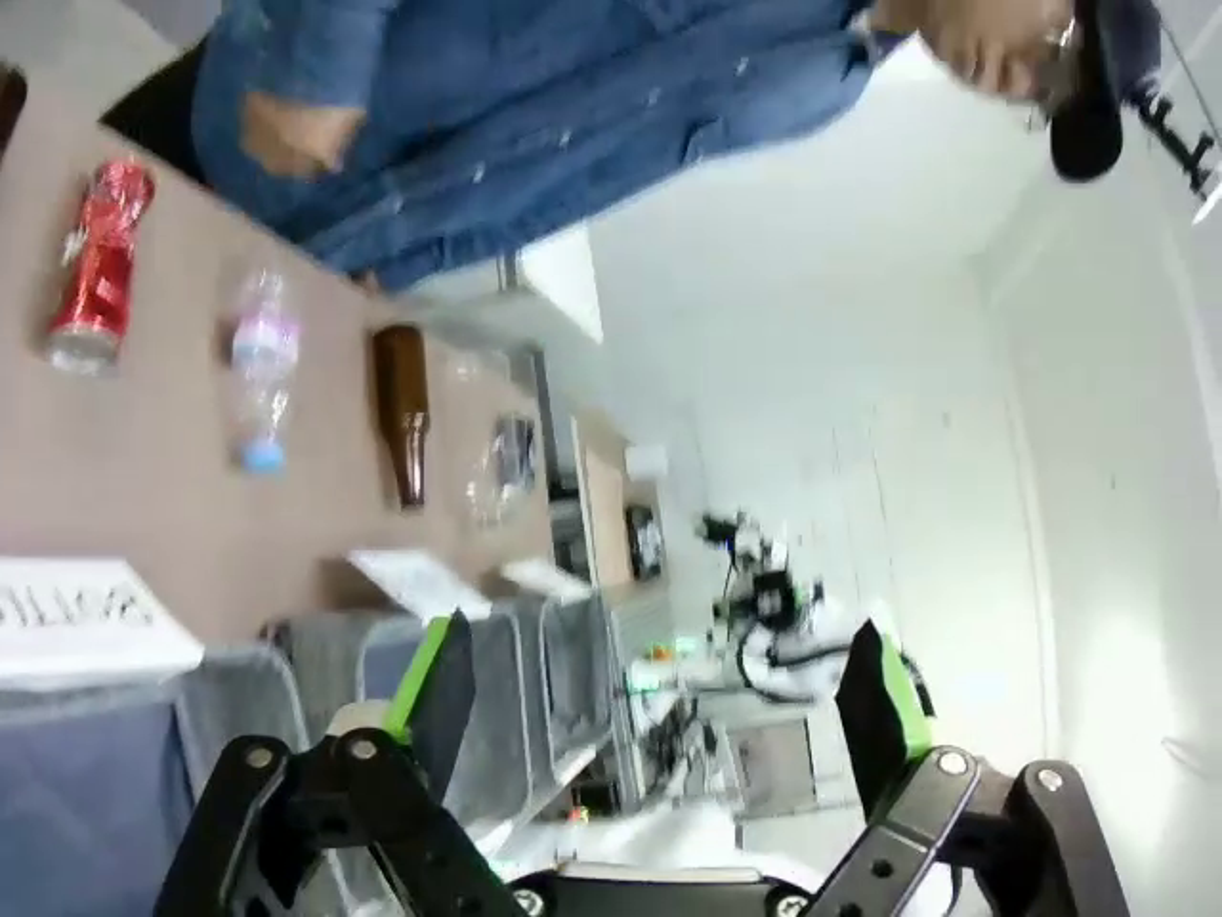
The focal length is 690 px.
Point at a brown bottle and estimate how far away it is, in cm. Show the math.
Pixel: (401, 386)
Endpoints: (396, 325), (410, 506)
Apparent size = √((410 - 396)² + (506 - 325)²) = 182 px
Physical size ≈ 19.3 cm
Distance from the camera = focal length · physical size / apparent size = 690 · 19.3 / 182 = 73.2 cm
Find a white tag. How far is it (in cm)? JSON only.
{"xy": [413, 577], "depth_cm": 60.6}
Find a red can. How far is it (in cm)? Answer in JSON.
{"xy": [100, 249], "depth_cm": 32.6}
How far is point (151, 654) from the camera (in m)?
0.291
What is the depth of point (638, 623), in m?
2.395
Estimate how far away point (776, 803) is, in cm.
262.0
